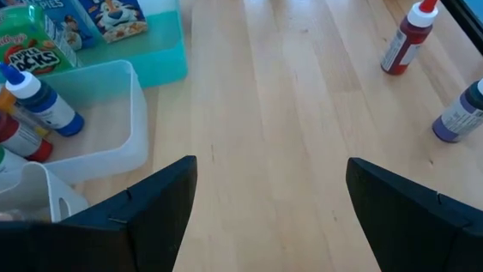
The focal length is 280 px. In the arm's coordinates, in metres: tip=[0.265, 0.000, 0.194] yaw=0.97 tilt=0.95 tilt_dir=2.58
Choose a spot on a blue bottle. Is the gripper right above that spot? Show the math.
Blue bottle: pixel (38, 97)
Spot straight below the gripper: (267, 253)
Gap right in the picture ≈ -0.247 m
Gap up in the picture ≈ 0.147 m
Picture right, in the arm's axes = (cos(yaw), sin(yaw)) = (cos(0.97), sin(0.97)) = (0.565, 0.825)
Picture up, in the arm's axes = (-sin(yaw), cos(yaw)) = (-0.825, 0.565)
Move = gap right × picture right + gap up × picture up = -0.247 × (0.565, 0.825) + 0.147 × (-0.825, 0.565) = (-0.261, -0.121) m
Goal = tip + move = (0.265, 0.000) + (-0.261, -0.121) = (0.004, -0.121) m
Length of the move = √((-0.261)² + (-0.121)²) = 0.288 m
Lined up (within 0.02 m)? 0.288 ≥ 0.02, so no
